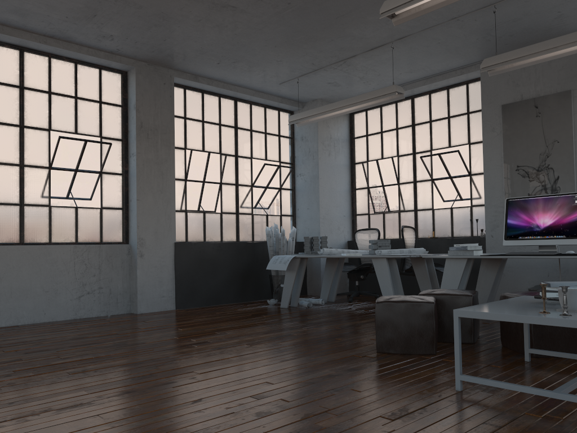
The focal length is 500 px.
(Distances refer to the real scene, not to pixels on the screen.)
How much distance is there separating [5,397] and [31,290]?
3.17 metres

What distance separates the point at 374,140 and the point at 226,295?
3.62 metres

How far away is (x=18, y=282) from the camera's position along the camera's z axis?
18.3ft

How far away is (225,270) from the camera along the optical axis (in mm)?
7271

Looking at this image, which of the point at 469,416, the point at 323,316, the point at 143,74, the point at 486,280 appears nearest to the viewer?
the point at 469,416

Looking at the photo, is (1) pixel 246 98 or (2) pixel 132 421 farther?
(1) pixel 246 98

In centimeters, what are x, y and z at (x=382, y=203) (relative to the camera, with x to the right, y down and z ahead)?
(159, -45, 847)

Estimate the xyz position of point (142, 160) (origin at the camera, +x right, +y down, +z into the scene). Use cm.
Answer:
(-189, -90, 646)

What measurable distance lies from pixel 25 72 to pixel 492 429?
5977 mm

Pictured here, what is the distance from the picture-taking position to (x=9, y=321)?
550 centimetres

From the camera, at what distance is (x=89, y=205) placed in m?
16.7

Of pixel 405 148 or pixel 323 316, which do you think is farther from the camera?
pixel 405 148

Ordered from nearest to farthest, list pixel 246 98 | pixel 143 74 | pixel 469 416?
pixel 469 416 < pixel 143 74 < pixel 246 98

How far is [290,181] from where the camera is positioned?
8614 mm

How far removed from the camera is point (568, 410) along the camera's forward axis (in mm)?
2390

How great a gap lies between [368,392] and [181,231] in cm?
485

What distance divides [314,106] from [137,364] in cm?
585

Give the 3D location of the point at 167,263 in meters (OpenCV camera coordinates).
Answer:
(-1.61, 0.44, 6.65)

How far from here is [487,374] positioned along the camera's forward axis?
3084 millimetres

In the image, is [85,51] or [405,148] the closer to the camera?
[85,51]

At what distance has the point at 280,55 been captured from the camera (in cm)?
639

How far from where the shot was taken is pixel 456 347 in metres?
2.76

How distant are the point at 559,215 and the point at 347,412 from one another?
10.5 ft
